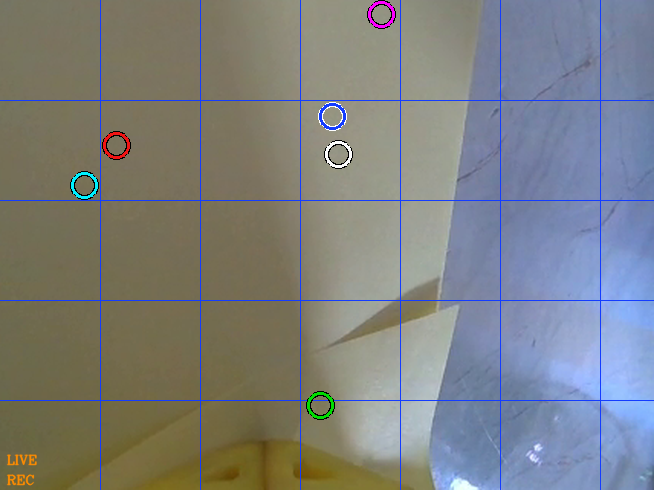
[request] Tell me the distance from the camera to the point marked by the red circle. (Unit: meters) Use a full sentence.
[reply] The point marked by the red circle appears at a camera distance of 0.061 meters.
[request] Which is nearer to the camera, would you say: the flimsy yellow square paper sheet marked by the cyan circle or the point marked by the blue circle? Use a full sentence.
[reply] When the flimsy yellow square paper sheet marked by the cyan circle and the point marked by the blue circle are compared by distance to the camera, the closer is the flimsy yellow square paper sheet marked by the cyan circle.
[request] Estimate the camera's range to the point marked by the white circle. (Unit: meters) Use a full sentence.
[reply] The depth at the point marked by the white circle is 0.087 meters.
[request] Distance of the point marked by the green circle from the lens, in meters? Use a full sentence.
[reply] Relative to the camera, the point marked by the green circle sits at a depth of 0.099 meters.
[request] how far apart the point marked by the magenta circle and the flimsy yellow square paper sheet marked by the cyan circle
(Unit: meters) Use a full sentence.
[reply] The vector from the point marked by the magenta circle to the flimsy yellow square paper sheet marked by the cyan circle has a length of 0.049 meters.
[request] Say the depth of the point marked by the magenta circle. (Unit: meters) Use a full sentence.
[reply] Measured from the camera, the point marked by the magenta circle is 0.085 meters away.
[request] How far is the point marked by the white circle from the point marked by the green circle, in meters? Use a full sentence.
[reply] A string stretched from the point marked by the white circle to the point marked by the green circle would measure 0.041 meters.
